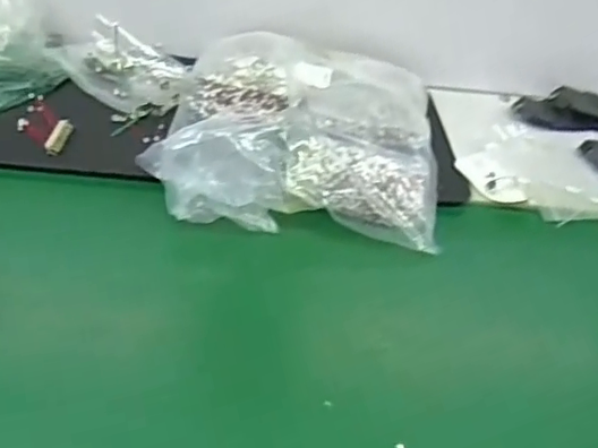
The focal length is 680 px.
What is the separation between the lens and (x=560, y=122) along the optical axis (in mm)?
969

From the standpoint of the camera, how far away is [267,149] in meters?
0.674

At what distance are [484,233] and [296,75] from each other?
28.7 cm

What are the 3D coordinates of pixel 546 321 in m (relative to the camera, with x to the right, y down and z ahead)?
(0.299, 0.118, 0.830)

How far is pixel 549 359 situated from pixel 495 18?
1112 millimetres

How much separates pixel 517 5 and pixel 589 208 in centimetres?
105.2

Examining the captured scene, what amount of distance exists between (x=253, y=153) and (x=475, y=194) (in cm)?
27.6

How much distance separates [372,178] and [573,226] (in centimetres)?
25.3

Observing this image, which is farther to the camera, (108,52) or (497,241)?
(108,52)

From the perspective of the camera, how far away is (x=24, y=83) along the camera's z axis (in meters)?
0.840

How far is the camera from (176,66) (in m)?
0.944

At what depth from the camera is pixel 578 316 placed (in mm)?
826

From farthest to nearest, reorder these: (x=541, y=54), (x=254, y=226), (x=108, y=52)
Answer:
(x=541, y=54)
(x=108, y=52)
(x=254, y=226)

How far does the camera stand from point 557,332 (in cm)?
83.5

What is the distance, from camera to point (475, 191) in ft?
2.578

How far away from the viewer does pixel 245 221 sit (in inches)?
27.29

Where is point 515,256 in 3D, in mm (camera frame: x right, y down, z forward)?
(255, 38, 808)

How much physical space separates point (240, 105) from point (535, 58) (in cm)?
109.5

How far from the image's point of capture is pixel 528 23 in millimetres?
1656

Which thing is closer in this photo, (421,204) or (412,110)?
(421,204)

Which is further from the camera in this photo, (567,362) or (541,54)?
(541,54)

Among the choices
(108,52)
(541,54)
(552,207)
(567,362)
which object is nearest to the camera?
(552,207)

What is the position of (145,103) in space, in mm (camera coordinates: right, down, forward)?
(-195, -153, 855)
